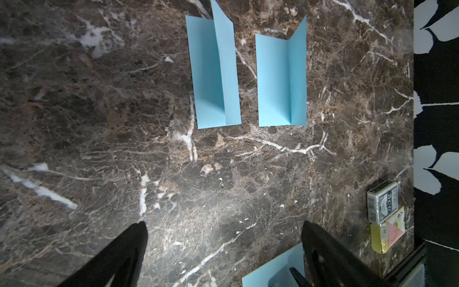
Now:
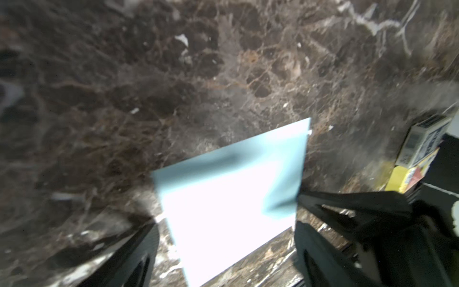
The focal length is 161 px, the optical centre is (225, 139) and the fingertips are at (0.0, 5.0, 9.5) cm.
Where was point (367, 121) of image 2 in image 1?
[322, 194]
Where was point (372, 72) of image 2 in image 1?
[312, 168]
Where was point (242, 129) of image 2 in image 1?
[245, 208]
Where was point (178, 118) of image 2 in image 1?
[218, 207]
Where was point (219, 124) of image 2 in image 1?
[234, 207]
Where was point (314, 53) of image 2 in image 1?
[274, 169]
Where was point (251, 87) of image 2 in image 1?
[247, 189]
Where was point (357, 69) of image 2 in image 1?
[301, 170]
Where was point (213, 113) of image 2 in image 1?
[231, 203]
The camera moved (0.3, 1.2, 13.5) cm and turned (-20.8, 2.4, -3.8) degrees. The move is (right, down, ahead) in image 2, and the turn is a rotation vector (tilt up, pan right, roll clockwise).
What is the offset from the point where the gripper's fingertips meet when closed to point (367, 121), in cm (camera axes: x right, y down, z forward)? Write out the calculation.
Same point in image 1: (322, 194)
Lens distortion: small
Corrected for the turn = (322, 194) rotated by (20.8, -2.4, 3.8) degrees = (306, 139)
Disparity in x = 306 - 367 = -61 px
Pixels from centre = 306 - 225 = 81 px
Depth = (focal length × move right - pixels from centre × move ahead) / disparity = (161 × 0.3 - 81 × 13.5) / (-61) = (48.3 - 1093.5) / (-61) = -1045.2 / (-61) = 17.1 cm
Right of the camera ≈ 15.1 cm
Down from the camera ≈ -1.7 cm
From the fingertips = (right, down, depth) - fingertips = (15.1, -1.7, 17.1) - (0.0, 5.0, 9.5) = (15.1, -6.7, 7.6) cm
Between the fingers? no
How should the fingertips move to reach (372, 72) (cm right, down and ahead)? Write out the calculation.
Same point in image 1: (312, 168)
Lens distortion: small
Corrected for the turn = (312, 168) rotated by (20.8, -2.4, 3.8) degrees = (303, 114)
Disparity in x = 303 - 372 = -69 px
Pixels from centre = 303 - 225 = 78 px
Depth = (focal length × move right - pixels from centre × move ahead) / disparity = (161 × 0.3 - 78 × 13.5) / (-69) = (48.3 - 1053) / (-69) = -1004.7 / (-69) = 14.6 cm
Right of the camera ≈ 13.4 cm
Down from the camera ≈ -5.7 cm
From the fingertips = (right, down, depth) - fingertips = (13.4, -5.7, 14.6) - (0.0, 5.0, 9.5) = (13.4, -10.7, 5.1) cm
Between the fingers? no
